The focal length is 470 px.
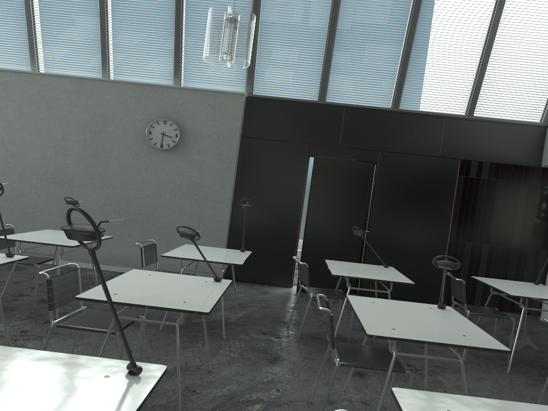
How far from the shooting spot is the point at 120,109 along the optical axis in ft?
20.7

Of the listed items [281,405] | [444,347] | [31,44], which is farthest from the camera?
[31,44]

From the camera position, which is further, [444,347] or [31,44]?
[31,44]

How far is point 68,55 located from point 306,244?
4.12m

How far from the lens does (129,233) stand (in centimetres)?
633

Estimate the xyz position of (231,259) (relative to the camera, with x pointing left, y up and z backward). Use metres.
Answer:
(0.37, -0.48, -4.21)

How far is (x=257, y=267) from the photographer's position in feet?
21.3

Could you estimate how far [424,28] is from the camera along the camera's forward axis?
19.8 ft

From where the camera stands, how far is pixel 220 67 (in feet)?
21.0

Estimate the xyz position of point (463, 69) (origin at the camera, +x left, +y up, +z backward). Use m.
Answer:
(-2.46, 1.76, -6.17)

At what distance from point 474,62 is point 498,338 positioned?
135 inches

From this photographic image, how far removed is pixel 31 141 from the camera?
20.8 ft

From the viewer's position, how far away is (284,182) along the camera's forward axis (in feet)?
21.2

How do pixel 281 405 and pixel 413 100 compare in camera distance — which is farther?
pixel 413 100

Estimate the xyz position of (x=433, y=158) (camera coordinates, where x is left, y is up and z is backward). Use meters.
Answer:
(-2.14, 0.63, -6.37)

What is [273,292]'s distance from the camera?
6.08 m

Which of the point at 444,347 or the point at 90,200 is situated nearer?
the point at 444,347

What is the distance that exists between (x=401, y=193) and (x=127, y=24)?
14.1 ft

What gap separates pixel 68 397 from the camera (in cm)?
137

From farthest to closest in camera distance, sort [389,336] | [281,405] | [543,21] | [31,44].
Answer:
[31,44], [543,21], [281,405], [389,336]

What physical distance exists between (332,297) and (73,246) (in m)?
2.29

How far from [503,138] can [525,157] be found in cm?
38

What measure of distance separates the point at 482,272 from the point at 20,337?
18.0 ft
